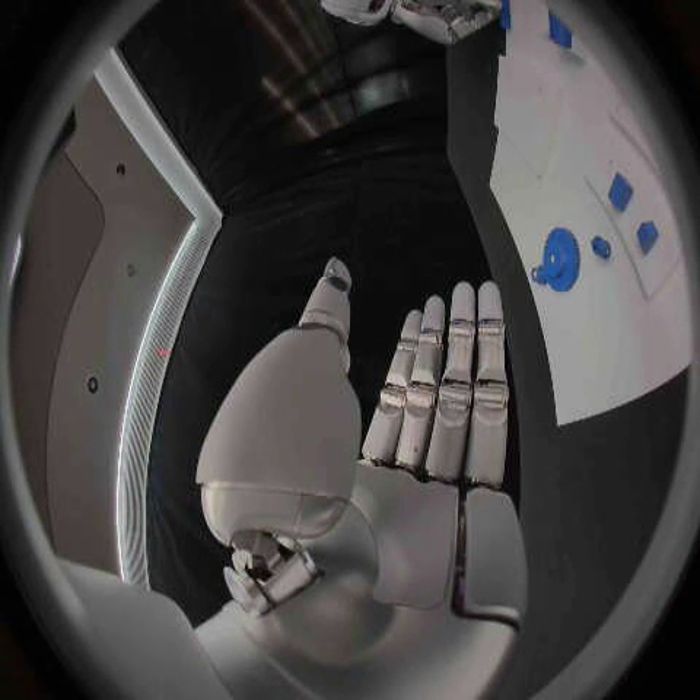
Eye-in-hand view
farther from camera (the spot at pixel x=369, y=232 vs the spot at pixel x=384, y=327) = the spot at pixel x=369, y=232
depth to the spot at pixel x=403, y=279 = 75.3 cm
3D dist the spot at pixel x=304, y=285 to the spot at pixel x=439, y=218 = 68.2 cm
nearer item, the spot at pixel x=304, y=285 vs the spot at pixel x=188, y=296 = the spot at pixel x=304, y=285
